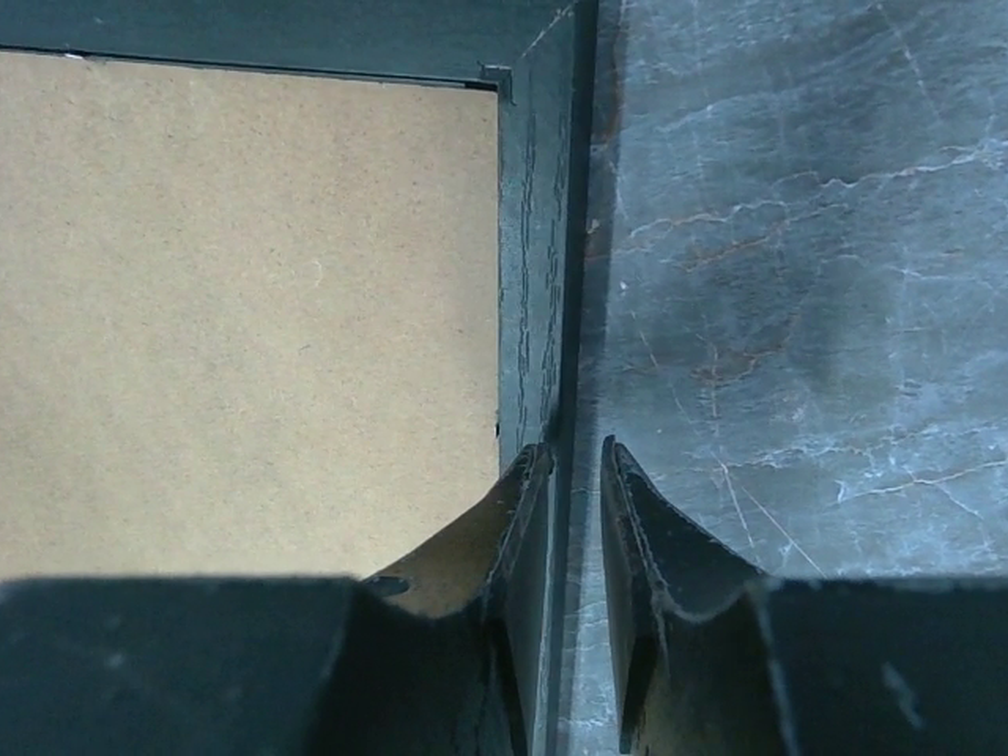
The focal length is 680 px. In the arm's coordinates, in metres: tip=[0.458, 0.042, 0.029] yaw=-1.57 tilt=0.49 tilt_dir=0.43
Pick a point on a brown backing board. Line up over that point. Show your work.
Brown backing board: at (207, 260)
Where the gripper would land: (592, 414)
Error right in the picture ≈ -0.091 m
Error up in the picture ≈ 0.036 m
Picture right, in the arm's axes = (cos(yaw), sin(yaw)) = (cos(-1.57), sin(-1.57)) = (0.001, -1.000)
Picture up, in the arm's axes = (-sin(yaw), cos(yaw)) = (1.000, 0.001)
Move = error right × picture right + error up × picture up = -0.091 × (0.001, -1.000) + 0.036 × (1.000, 0.001) = (0.036, 0.091) m
New position = tip + move = (0.458, 0.042) + (0.036, 0.091) = (0.494, 0.133) m
Length of the move = √(0.036² + 0.091²) = 0.098 m
Already lined up (within 0.02 m)? 0.098 ≥ 0.02, so no
